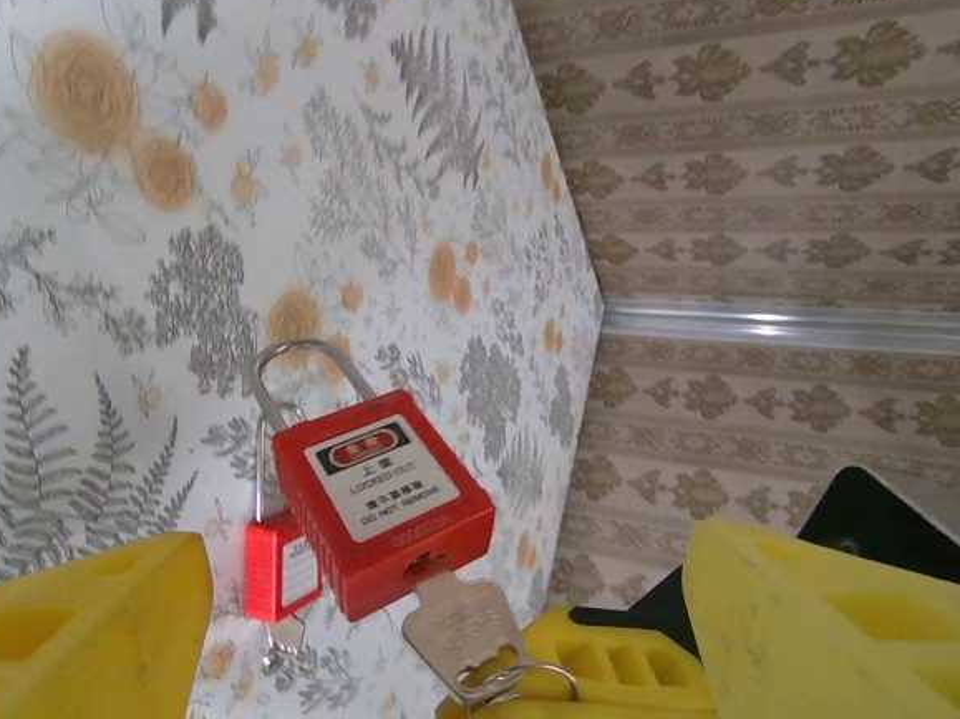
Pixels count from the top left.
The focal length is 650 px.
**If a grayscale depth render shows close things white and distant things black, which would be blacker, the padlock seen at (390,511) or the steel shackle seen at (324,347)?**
The steel shackle

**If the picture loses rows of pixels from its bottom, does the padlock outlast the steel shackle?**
No

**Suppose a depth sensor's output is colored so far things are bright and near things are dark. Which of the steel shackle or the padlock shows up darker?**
The padlock

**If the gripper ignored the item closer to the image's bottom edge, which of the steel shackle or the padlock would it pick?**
The steel shackle

